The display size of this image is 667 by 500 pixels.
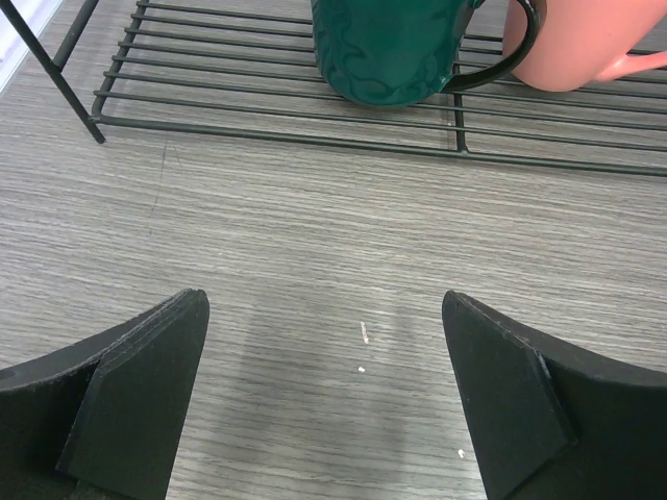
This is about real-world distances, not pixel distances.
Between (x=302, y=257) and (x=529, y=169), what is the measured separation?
14.7 cm

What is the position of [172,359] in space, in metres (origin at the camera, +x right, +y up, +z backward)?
(-0.045, -0.030, -0.113)

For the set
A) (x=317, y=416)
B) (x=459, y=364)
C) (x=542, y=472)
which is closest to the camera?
(x=542, y=472)

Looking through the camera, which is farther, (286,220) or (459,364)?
(286,220)

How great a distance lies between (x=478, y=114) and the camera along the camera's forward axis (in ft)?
0.847

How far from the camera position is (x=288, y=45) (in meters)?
0.269

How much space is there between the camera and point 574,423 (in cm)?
7.6

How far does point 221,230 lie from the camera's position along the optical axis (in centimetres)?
22.0

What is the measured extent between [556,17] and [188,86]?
0.706 feet

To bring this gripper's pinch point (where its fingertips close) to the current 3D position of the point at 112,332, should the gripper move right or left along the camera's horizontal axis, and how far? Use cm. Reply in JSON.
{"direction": "left", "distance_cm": 5.1}

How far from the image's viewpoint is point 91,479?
2.91 inches

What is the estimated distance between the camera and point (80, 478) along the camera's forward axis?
0.071 meters

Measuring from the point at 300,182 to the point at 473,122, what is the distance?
116mm

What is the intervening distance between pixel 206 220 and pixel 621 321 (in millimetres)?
221

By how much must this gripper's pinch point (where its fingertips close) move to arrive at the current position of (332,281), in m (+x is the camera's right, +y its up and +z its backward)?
(0.003, 0.003, -0.060)

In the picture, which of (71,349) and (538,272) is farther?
(538,272)

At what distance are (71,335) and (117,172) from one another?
3.74 inches

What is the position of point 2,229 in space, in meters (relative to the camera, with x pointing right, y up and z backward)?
(-0.178, 0.012, -0.217)

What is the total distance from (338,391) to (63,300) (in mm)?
143

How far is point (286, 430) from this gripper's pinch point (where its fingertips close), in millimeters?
69

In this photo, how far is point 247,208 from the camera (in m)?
0.226

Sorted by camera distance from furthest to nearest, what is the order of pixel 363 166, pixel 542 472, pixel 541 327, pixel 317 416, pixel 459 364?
pixel 363 166 → pixel 541 327 → pixel 317 416 → pixel 459 364 → pixel 542 472

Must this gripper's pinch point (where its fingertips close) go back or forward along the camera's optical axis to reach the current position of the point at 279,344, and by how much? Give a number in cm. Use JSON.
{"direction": "forward", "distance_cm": 4.5}

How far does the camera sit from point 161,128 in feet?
0.794

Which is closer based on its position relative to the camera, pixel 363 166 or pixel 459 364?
pixel 459 364

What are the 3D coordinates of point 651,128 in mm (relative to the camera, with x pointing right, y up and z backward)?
(198, 77, -252)

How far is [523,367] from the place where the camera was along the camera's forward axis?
95mm
